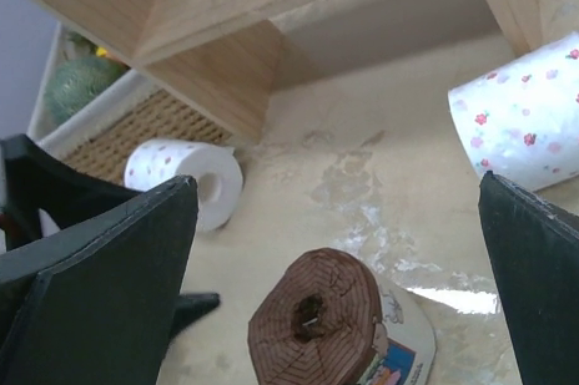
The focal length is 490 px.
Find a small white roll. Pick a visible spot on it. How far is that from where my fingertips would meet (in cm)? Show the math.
Where the fingertips would meet: at (335, 186), depth ≈ 14.9 cm
Small white roll: at (160, 160), depth ≈ 61.4 cm
Ahead = object depth - fingertip depth = 61.4 - 14.9 = 46.5 cm
Right of the fingertips ≈ -22.5 cm
Down from the fingertips ≈ 2.3 cm
Distance = sqrt(ahead^2 + right^2 + down^2) = sqrt(46.5^2 + (-22.5)^2 + 2.3^2) = 51.7 cm
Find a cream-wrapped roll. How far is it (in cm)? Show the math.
Position in the image: (543, 120)
Opposite edges: (512, 62), (566, 179)
Size in the image = sqrt((566 - 512)^2 + (179 - 62)^2) = 129 px
Real size ≈ 10.2 cm
Distance = focal length * real size / size in the image = 490 * 10.2 / 129 = 38.7 cm
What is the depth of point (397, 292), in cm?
41.2
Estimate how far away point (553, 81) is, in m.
0.368
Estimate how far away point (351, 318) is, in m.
0.358
